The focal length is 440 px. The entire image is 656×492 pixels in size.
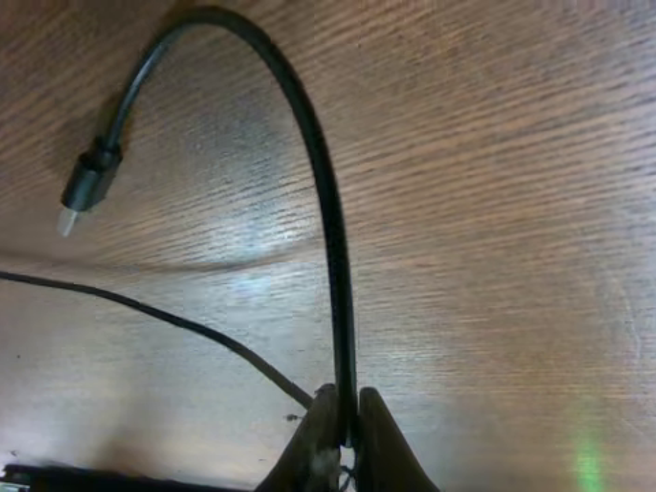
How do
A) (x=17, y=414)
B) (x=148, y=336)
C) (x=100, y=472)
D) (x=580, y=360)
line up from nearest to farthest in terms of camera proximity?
(x=580, y=360) < (x=148, y=336) < (x=17, y=414) < (x=100, y=472)

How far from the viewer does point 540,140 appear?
95 mm

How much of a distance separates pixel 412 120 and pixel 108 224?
0.120 m

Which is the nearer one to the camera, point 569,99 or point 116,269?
point 569,99

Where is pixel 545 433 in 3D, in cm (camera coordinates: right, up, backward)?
(8.9, -7.7, -17.5)

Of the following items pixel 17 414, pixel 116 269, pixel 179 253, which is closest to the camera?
pixel 179 253

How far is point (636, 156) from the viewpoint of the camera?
0.090m

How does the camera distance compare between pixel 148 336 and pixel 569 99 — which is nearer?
pixel 569 99

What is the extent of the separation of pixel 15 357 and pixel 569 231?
33.4 cm

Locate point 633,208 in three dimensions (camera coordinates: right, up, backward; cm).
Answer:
(7.1, 0.9, -9.8)

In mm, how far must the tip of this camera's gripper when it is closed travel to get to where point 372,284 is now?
56

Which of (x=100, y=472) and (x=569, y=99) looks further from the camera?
(x=100, y=472)

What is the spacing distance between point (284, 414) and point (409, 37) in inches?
7.93

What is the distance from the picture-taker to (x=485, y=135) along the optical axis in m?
0.098

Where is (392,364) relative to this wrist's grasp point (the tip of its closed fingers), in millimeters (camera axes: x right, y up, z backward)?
(20, -12, -78)

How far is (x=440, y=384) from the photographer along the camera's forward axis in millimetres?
173

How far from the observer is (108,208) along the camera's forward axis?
15.9 cm

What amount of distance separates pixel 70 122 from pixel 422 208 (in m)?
0.107

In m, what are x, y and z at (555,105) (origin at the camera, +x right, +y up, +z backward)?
(0.047, 0.029, -0.089)

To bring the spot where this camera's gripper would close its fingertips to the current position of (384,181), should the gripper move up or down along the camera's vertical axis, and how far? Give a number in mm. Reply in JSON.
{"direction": "up", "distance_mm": 52}

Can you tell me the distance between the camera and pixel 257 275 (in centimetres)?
16.0

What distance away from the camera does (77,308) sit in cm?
22.2

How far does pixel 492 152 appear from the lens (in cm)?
10.0

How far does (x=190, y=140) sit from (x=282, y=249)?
0.143 ft

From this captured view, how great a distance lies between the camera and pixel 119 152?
0.137 m

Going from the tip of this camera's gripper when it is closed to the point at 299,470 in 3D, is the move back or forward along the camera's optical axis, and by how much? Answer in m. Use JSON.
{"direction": "back", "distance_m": 0.034}

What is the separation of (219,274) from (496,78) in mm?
116
